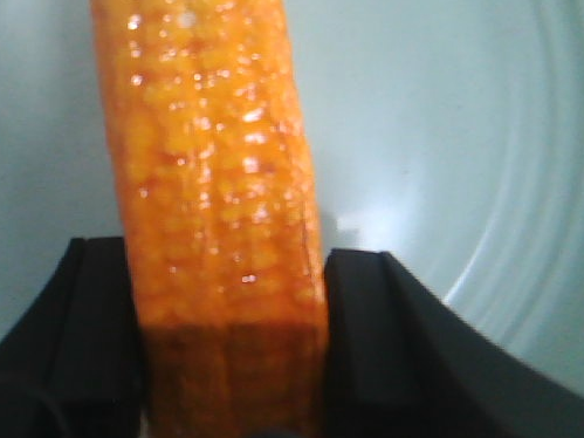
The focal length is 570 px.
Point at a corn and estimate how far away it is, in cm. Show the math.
Position in the image: (211, 154)
Edge pixels: (116, 189), (310, 163)
Size in pixels = √((310 − 116)² + (189 − 163)²) = 196 px
Physical size ≈ 3.2 cm
Distance from the camera = focal length × physical size / size in pixels = 570 × 3.2 / 196 = 9.3 cm
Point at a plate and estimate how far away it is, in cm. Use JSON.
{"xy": [449, 39], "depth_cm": 13.5}
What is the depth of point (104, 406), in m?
0.074
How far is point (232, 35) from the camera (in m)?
0.090
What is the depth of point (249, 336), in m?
0.090
